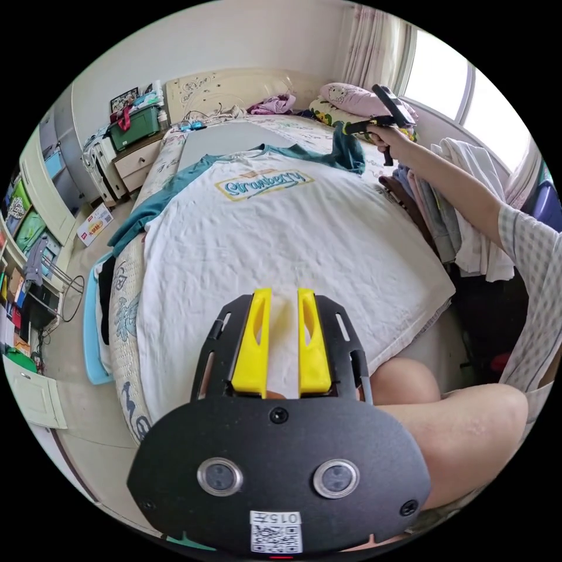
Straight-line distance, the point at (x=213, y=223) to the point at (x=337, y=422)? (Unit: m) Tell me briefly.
About 0.29 m.
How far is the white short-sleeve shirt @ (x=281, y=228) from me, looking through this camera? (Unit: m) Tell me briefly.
The depth is 0.25 m.
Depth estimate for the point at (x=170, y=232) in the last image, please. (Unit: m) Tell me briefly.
About 0.24 m from the camera.
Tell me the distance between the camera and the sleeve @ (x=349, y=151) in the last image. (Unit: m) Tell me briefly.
Its depth is about 0.38 m.
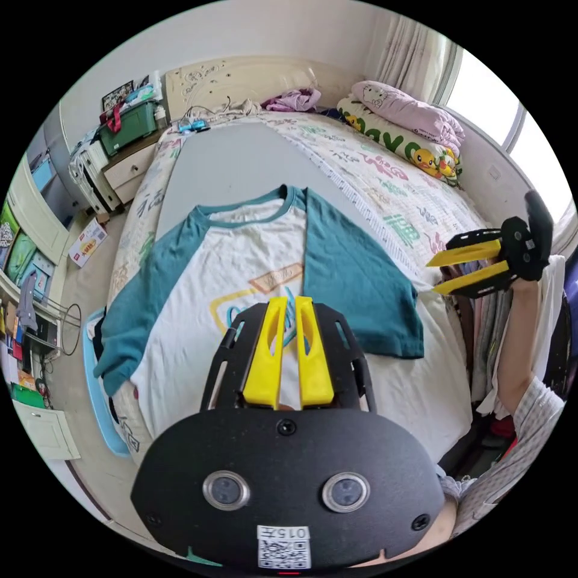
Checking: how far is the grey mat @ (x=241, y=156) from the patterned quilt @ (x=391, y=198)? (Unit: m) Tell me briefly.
Roughly 0.49 m in a straight line.
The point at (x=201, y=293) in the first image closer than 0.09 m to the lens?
No
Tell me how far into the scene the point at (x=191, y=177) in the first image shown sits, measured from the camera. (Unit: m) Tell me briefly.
It's roughly 0.34 m from the lens.
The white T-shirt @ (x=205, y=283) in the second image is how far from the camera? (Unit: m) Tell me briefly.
Roughly 0.24 m from the viewpoint.
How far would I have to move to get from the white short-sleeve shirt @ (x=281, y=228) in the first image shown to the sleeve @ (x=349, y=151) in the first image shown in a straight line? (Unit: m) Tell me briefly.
Around 0.40 m, point to point.
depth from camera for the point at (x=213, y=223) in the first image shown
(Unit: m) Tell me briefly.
0.25 m from the camera.
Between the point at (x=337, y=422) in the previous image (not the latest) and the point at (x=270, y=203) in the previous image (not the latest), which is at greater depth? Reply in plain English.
Farther: the point at (x=270, y=203) in the previous image (not the latest)
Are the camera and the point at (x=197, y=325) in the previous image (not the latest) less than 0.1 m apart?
No
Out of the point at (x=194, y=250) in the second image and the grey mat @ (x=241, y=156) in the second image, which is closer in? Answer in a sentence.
The point at (x=194, y=250) in the second image is the nearer one.
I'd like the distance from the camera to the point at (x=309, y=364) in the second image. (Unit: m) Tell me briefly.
Depth: 0.07 m.
